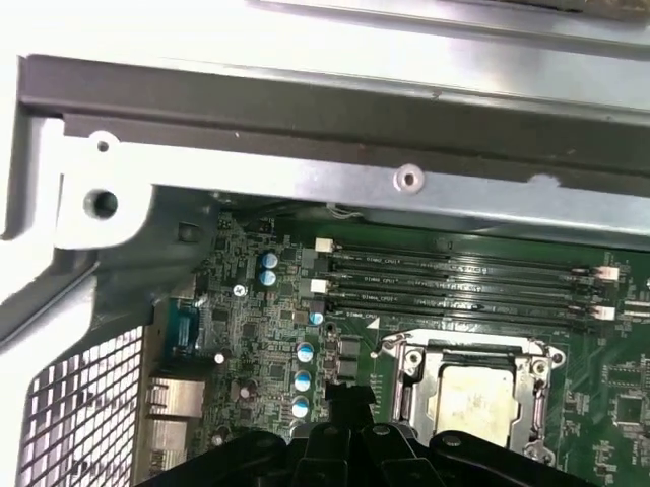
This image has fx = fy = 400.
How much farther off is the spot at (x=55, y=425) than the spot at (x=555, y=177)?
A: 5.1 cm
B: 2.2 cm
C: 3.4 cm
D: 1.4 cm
A
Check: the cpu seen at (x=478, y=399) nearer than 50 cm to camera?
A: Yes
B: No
A
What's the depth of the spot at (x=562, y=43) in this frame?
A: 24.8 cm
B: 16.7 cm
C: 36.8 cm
A
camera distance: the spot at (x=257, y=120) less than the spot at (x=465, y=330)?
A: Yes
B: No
A
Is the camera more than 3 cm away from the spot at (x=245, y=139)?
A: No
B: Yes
B
